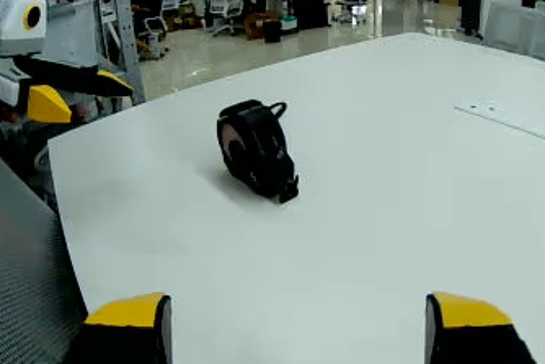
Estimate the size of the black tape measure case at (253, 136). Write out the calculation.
True span ≈ 9.9 cm
Edges: (248, 100), (263, 195)
Span in pixels = √((263 - 248)² + (195 - 100)²) = 96 px
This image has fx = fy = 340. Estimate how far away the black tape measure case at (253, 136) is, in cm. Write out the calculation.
Depth = focal length · true span / span in pixels = 340 · 9.9 / 96 = 35.1 cm
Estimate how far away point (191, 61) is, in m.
3.846
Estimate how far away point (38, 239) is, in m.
0.251
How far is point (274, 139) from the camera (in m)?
0.339
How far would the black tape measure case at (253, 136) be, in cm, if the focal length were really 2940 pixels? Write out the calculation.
Depth = focal length · true span / span in pixels = 2940 · 9.9 / 96 = 303.2 cm
